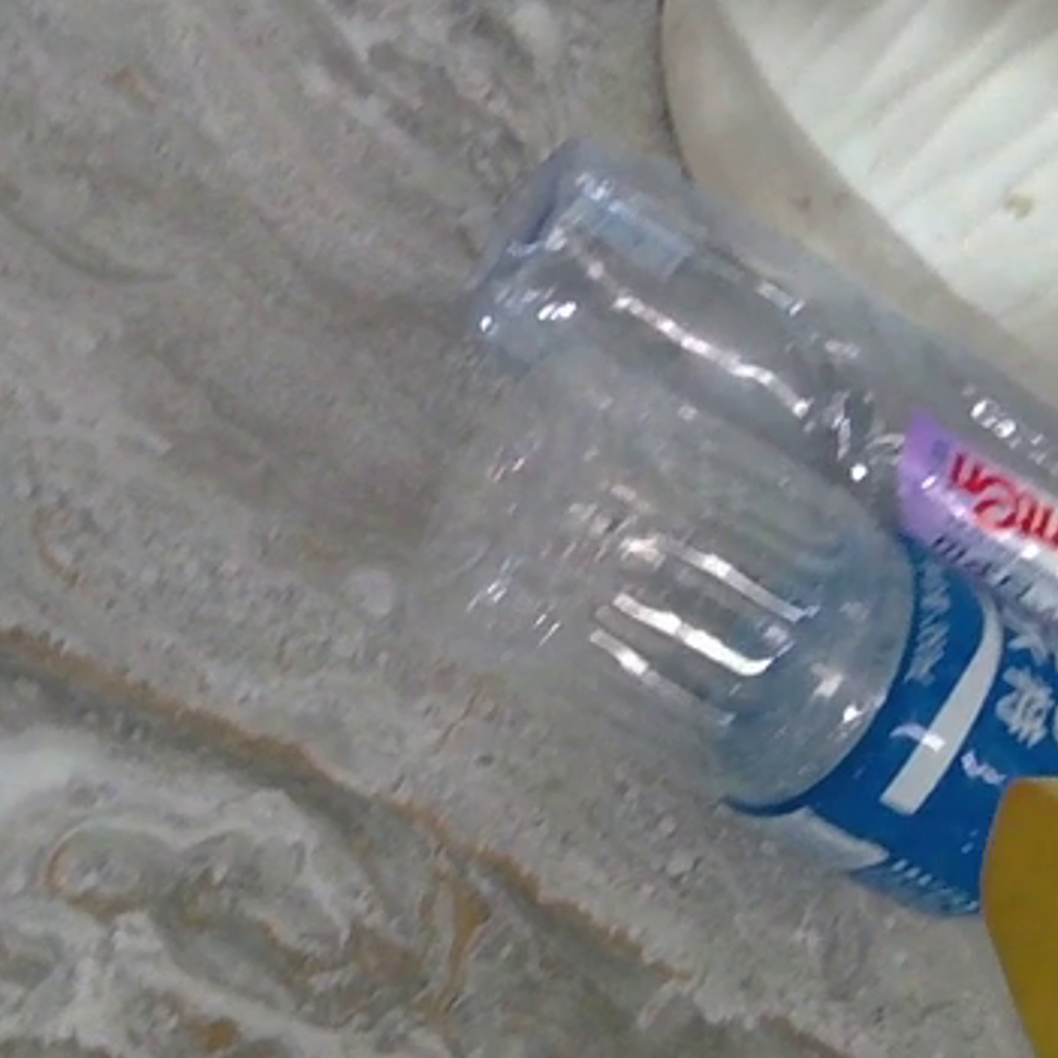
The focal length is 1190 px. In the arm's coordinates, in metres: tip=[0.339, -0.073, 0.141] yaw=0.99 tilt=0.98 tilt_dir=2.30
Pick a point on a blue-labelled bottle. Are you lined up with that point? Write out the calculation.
Blue-labelled bottle: pixel (764, 664)
Where the gripper would land if lowered straight down: (111, 944)
Gap right in the picture ≈ 0.094 m
Gap up in the picture ≈ 0.043 m
Picture right, in the arm's axes = (cos(yaw), sin(yaw)) = (cos(0.99), sin(0.99)) = (0.549, 0.836)
Picture up, in the arm's axes = (-sin(yaw), cos(yaw)) = (-0.836, 0.549)
Move = gap right * picture right + gap up * picture up = 0.094 * (0.549, 0.836) + 0.043 * (-0.836, 0.549) = (0.016, 0.102) m
New position = tip + move = (0.339, -0.073) + (0.016, 0.102) = (0.355, 0.029) m
Distance to move = sqrt(0.016^2 + 0.102^2) = 0.103 m
Lined up (within 0.02 m)? 0.103 >= 0.02, so no
